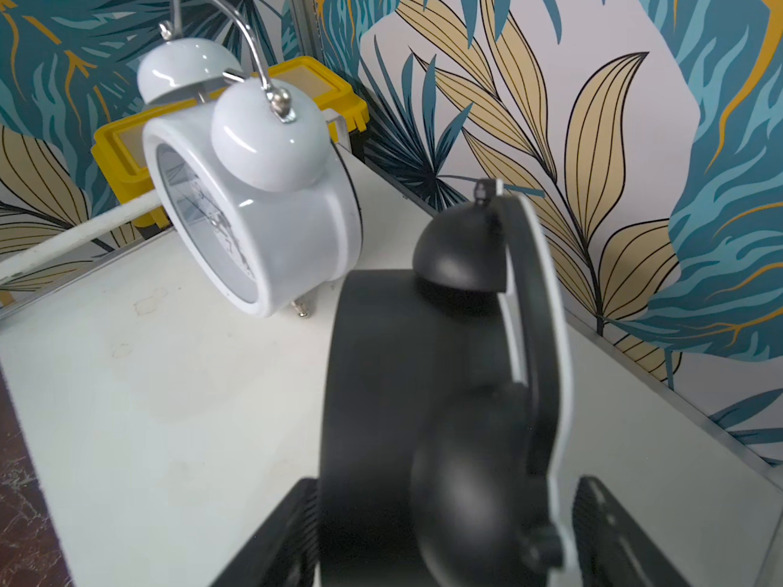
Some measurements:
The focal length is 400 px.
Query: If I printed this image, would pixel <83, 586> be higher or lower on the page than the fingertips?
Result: Lower.
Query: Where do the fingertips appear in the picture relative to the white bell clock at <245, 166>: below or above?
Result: Below.
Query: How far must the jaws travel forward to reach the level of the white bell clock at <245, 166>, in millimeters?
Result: 62 mm.
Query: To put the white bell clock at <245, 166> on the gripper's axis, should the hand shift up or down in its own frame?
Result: Up.
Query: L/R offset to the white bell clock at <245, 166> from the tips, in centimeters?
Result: Left by 6.3 cm.
